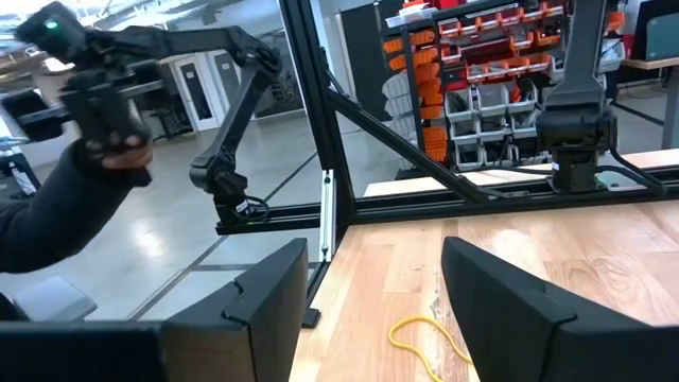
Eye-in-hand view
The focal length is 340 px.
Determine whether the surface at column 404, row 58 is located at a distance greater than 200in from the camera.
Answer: no
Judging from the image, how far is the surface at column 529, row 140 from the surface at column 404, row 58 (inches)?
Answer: The real-world distance between the surface at column 529, row 140 and the surface at column 404, row 58 is approximately 38.1in.
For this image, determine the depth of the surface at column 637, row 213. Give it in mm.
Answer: Looking through the camera, the surface at column 637, row 213 is about 452mm away.
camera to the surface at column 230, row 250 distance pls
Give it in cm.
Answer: Measured from the camera, the surface at column 230, row 250 is 251.7cm away.
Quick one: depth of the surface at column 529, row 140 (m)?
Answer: The surface at column 529, row 140 sits 1.957m from the camera.
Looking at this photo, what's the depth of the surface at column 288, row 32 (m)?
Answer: The distance between the lens and the surface at column 288, row 32 is 0.500m.
